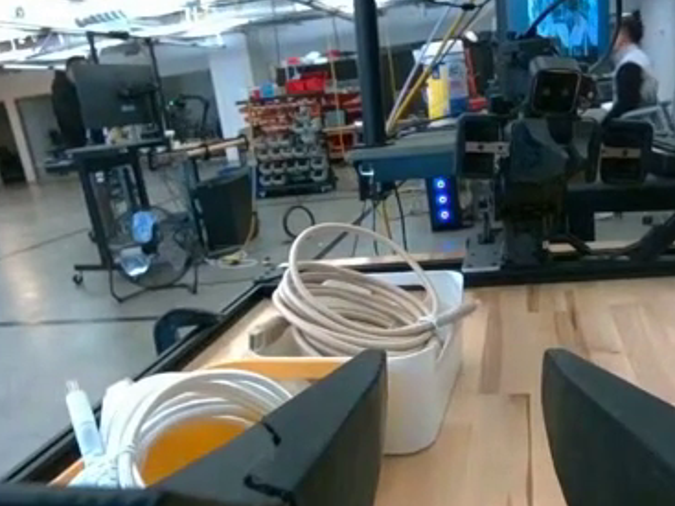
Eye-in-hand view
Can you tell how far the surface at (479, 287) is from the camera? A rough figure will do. About 59 cm.
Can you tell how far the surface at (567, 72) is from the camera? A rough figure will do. About 49 cm.
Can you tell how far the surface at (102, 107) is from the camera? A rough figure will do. About 337 cm.
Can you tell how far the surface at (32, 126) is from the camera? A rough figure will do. About 483 cm.
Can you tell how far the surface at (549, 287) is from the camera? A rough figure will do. About 57 cm.
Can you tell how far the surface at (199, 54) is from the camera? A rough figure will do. About 441 cm.
